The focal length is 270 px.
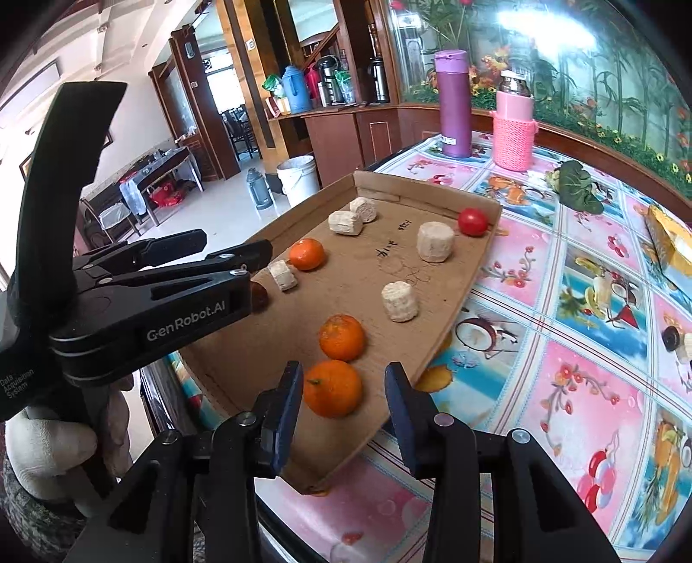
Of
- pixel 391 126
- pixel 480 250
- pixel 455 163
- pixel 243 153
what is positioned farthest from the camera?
pixel 243 153

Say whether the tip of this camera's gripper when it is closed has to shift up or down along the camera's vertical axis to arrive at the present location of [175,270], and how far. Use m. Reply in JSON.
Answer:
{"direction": "up", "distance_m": 0.049}

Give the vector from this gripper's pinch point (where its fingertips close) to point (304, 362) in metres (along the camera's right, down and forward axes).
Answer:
(-0.029, 0.011, 0.063)

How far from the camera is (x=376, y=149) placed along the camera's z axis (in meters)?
1.386

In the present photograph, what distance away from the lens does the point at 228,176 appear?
3.226 metres

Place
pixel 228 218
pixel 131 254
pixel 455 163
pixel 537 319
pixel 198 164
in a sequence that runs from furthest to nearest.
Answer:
pixel 198 164 → pixel 228 218 → pixel 455 163 → pixel 537 319 → pixel 131 254

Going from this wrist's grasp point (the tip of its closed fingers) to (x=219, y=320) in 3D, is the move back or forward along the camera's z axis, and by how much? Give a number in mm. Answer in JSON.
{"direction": "back", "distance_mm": 34}

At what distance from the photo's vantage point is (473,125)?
0.976 metres

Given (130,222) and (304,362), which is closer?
(304,362)

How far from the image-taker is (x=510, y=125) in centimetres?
30.6

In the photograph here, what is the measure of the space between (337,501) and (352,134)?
1.613 metres

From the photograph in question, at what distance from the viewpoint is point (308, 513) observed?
0.391ft

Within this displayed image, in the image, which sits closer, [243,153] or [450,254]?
[450,254]

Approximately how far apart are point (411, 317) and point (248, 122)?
15.048 ft

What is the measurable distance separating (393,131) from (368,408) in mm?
1555

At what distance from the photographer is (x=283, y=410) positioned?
3.10 inches

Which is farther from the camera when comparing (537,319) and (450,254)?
(450,254)

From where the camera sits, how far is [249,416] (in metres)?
0.075

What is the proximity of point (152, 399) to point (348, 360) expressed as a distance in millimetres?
193

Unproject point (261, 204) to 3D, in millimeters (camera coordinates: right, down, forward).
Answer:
(-705, -821, 2129)

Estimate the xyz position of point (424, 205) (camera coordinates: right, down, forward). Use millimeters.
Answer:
(101, -114, 301)

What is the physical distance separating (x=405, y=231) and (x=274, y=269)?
144 mm

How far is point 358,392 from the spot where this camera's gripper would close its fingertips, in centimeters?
2.8

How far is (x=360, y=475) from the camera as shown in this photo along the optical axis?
133mm

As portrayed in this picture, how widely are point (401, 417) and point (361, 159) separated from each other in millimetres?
1617

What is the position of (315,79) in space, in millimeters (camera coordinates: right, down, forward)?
(-187, -1532, 1387)

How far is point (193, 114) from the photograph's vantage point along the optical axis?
254.4 centimetres
